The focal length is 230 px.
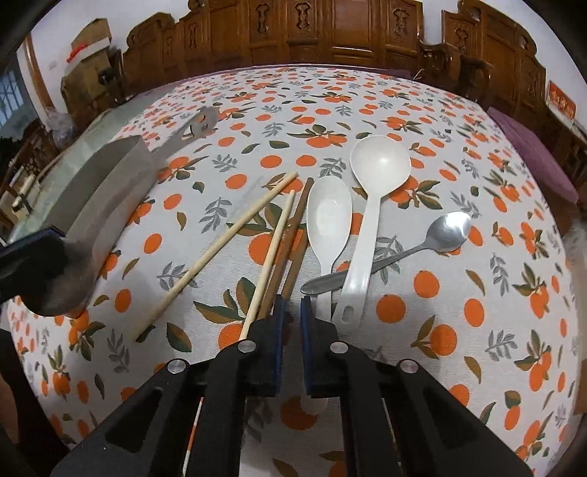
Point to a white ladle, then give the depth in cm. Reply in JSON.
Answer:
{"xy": [371, 206], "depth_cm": 15.6}

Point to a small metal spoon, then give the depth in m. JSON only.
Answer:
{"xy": [422, 246], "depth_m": 0.148}

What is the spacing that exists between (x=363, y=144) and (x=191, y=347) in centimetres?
21.2

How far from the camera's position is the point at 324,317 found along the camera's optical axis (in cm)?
12.6

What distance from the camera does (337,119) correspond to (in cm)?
25.5

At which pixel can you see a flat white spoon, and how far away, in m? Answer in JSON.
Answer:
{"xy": [328, 220], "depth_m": 0.156}

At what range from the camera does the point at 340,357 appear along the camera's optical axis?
73 mm

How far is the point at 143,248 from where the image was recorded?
170 mm

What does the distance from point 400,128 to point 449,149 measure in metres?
0.07

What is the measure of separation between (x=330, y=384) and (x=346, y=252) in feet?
0.32

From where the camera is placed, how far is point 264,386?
6.5cm

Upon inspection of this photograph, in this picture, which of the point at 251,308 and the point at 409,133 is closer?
the point at 251,308

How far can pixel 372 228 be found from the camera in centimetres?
14.3

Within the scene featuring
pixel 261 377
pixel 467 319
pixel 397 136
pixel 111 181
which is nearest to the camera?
pixel 261 377

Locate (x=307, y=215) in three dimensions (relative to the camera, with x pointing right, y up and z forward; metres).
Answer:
(0.011, 0.022, 0.159)

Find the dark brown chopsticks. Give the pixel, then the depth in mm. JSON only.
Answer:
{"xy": [294, 235], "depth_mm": 163}

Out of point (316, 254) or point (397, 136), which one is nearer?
point (316, 254)

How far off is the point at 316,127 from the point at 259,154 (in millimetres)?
80

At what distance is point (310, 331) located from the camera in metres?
0.09

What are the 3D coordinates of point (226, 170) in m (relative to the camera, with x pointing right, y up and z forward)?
(-0.066, 0.077, 0.213)

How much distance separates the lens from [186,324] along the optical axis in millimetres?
133
